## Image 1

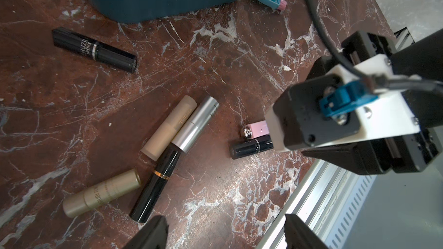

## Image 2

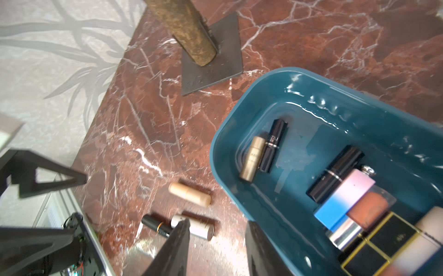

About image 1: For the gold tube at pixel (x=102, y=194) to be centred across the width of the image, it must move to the right.
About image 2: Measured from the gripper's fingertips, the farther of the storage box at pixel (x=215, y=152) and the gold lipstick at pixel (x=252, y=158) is the gold lipstick.
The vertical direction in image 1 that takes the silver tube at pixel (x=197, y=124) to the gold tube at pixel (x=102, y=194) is down.
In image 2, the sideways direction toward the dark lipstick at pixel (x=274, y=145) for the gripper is right.
